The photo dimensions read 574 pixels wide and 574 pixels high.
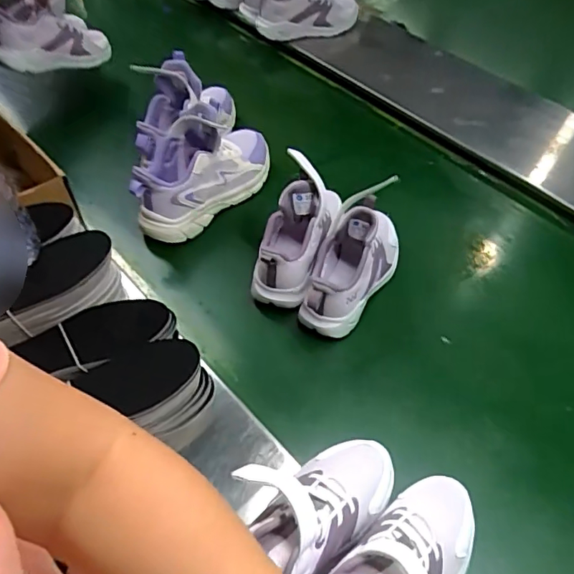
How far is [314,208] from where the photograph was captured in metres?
0.66

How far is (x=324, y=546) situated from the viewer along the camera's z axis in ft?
1.30

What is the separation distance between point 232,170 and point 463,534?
1.858ft

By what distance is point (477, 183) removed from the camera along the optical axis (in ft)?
2.68

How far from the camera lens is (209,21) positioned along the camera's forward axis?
3.854 ft

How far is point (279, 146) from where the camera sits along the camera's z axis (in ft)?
3.77

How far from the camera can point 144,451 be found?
0.28 m

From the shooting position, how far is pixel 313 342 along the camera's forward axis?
2.108 feet

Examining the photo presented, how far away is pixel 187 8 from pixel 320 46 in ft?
1.21

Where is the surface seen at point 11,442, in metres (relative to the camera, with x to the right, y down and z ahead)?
(-0.130, 0.075, 0.262)

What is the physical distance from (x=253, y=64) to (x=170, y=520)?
104.5cm

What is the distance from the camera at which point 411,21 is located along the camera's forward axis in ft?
7.63

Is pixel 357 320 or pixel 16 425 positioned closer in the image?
pixel 16 425

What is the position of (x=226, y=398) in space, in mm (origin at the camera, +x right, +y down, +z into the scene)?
(-61, 120, 557)

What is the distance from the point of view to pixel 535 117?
83.4 cm

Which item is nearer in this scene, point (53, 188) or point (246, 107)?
point (53, 188)

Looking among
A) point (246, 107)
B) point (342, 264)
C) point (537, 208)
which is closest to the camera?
point (342, 264)

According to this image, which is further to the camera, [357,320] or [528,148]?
[528,148]

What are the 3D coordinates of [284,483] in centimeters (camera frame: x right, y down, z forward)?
(0.0, 15.3, 39.5)

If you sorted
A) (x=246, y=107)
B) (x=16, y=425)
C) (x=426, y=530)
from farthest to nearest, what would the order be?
1. (x=246, y=107)
2. (x=426, y=530)
3. (x=16, y=425)

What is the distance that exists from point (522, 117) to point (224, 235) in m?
0.53

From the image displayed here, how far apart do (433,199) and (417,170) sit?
72mm

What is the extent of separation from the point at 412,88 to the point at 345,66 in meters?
0.13
